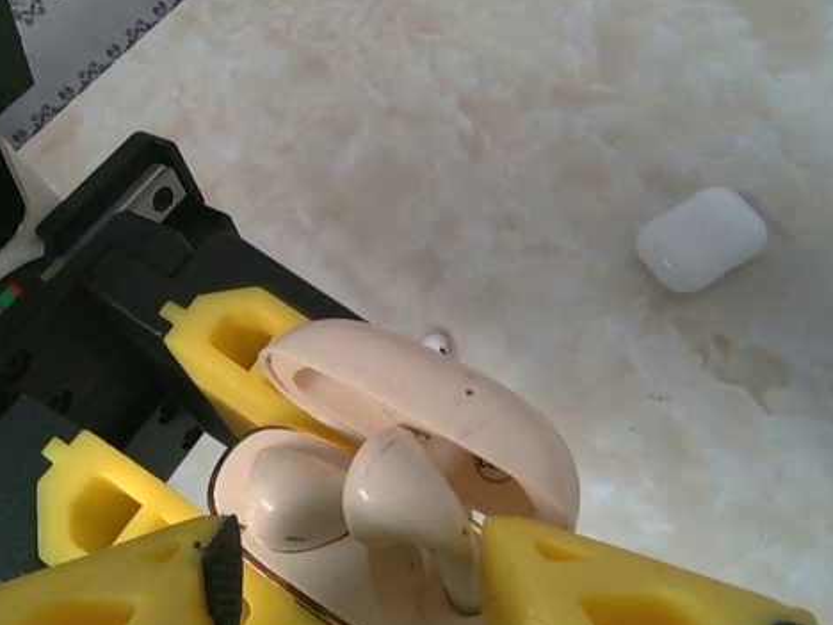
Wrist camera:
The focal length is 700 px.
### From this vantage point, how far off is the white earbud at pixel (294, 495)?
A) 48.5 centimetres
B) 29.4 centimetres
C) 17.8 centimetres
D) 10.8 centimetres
D) 10.8 centimetres

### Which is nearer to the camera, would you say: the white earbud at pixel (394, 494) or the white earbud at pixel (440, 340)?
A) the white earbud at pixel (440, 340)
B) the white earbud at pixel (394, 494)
B) the white earbud at pixel (394, 494)

